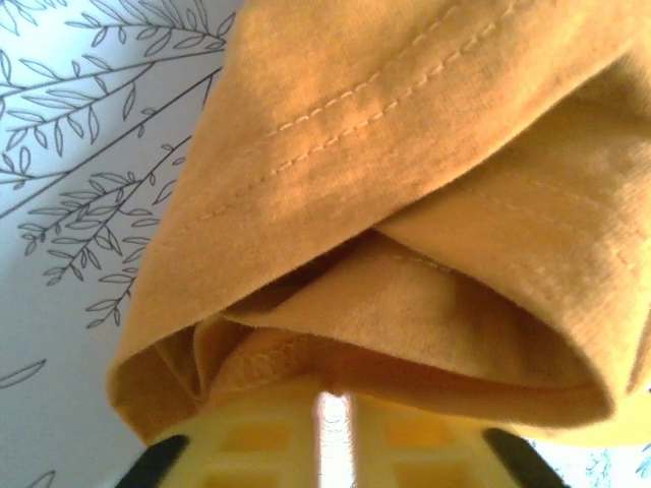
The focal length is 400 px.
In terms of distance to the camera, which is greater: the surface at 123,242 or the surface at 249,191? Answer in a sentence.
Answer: The surface at 123,242 is further.
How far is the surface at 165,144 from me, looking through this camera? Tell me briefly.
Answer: 9.8cm, roughly.
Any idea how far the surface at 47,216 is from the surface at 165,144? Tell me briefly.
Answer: approx 3.0cm
